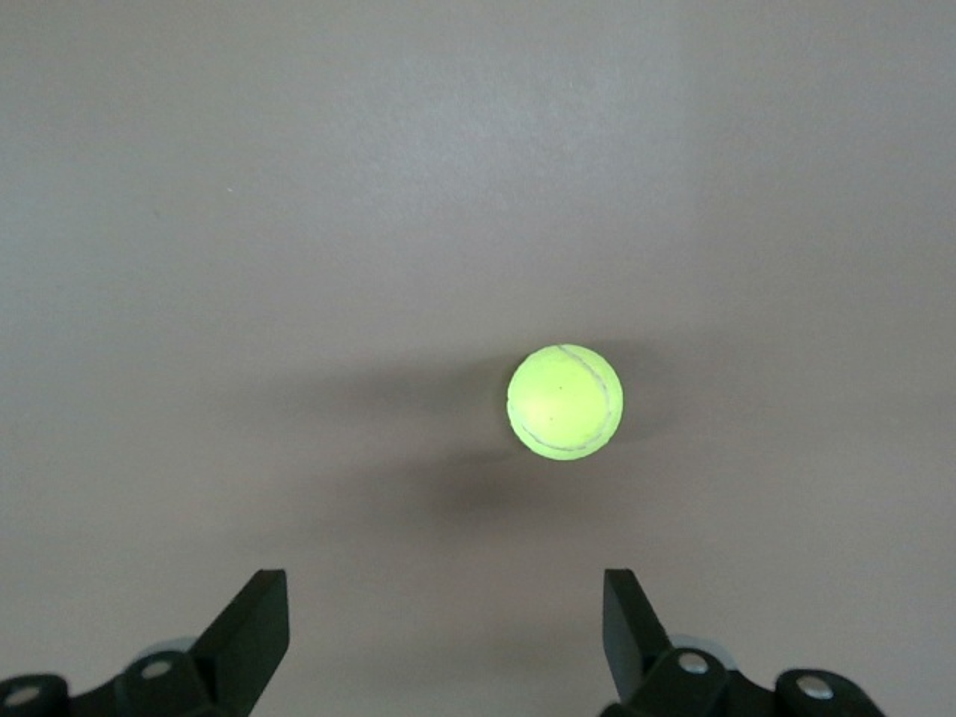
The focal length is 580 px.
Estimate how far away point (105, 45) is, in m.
0.327
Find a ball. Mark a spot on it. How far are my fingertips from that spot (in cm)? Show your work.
Where the fingertips would meet: pixel (446, 583), depth ~ 16.4 cm
Ball: pixel (566, 405), depth ~ 31.4 cm
Ahead = object depth - fingertip depth = 31.4 - 16.4 = 15.0 cm
Right of the fingertips ~ 5.6 cm
Down from the fingertips ~ -4.0 cm
Total distance = sqrt(ahead**2 + right**2 + down**2) = sqrt(15.0**2 + 5.6**2 + (-4.0)**2) = 16.5 cm
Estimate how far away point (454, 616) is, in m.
0.397
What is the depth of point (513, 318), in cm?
35.9
